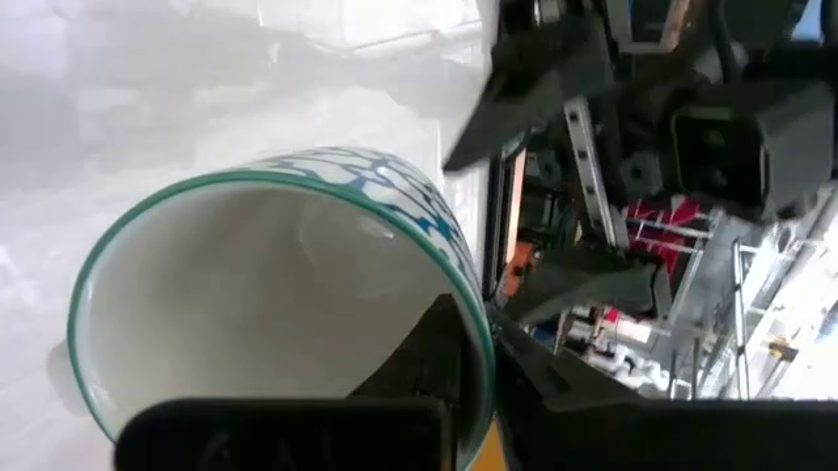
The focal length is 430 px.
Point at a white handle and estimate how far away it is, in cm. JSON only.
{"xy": [59, 370], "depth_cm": 20.3}
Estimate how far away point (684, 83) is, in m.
0.201
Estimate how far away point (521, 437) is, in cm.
6.6
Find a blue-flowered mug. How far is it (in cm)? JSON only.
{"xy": [263, 279], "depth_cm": 14.5}
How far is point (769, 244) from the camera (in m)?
3.971
